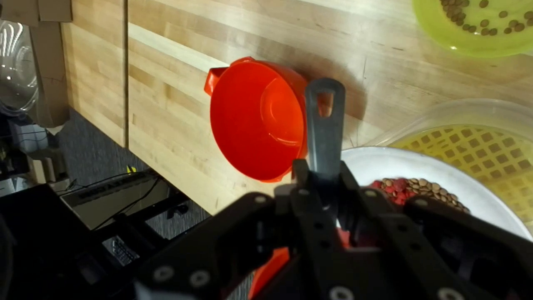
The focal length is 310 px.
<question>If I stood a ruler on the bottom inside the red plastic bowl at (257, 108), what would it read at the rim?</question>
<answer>about 8 centimeters</answer>
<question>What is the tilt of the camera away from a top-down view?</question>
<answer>about 41°</answer>
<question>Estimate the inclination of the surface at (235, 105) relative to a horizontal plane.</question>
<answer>about 76°</answer>
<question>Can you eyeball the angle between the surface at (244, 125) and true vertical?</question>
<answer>about 14°</answer>
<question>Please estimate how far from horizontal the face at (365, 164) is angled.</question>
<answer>about 59°</answer>
